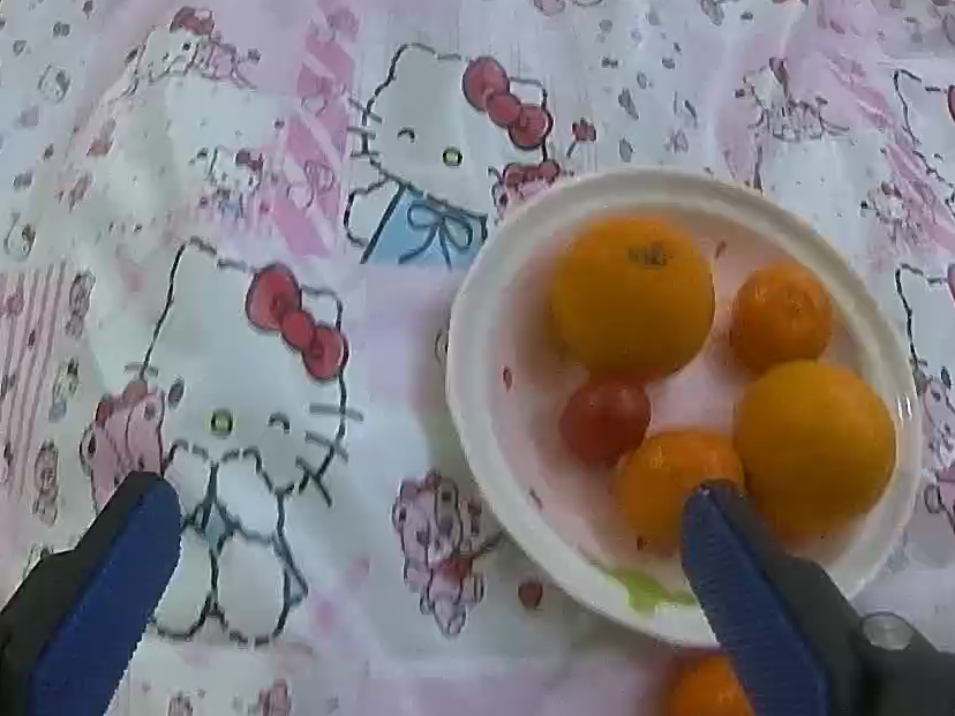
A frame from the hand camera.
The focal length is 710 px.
comparing the orange @ (631, 289) and the red tomato @ (606, 415), the one that's actually smaller is the red tomato.
The way the orange @ (631, 289) must go, vertically in the frame, to land at the red tomato @ (606, 415) is down.
In order to be centred horizontally, the orange @ (631, 289) would have to be shifted to the left.
